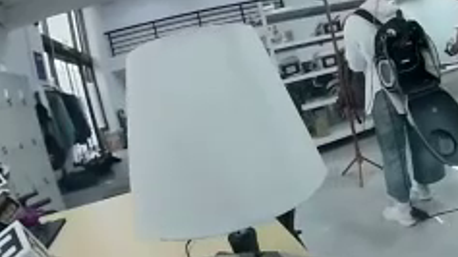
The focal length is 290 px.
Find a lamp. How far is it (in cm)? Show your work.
Position in the image: (200, 136)
Edge pixels: (187, 27), (240, 229)
Size in pixels = sqrt((240 - 187)**2 + (229 - 27)**2) = 209 px
True size ~ 17.3 cm
Distance from the camera = focal length * true size / size in pixels = 290 * 17.3 / 209 = 24.0 cm
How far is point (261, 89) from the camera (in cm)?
25.6
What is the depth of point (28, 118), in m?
2.745
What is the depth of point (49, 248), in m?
0.696
